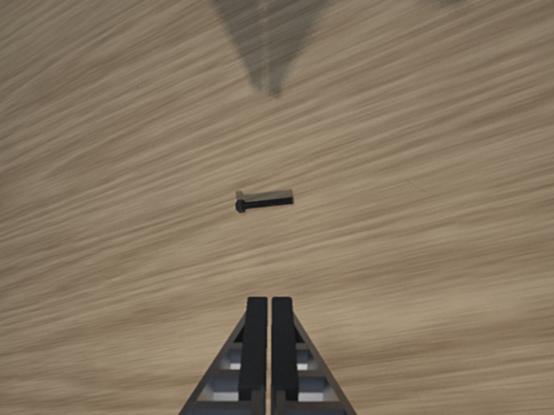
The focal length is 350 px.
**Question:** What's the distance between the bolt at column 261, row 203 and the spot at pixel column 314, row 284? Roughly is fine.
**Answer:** ~50 millimetres

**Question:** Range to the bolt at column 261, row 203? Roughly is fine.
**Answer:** ~181 millimetres

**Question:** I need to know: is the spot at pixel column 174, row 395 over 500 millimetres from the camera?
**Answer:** nope

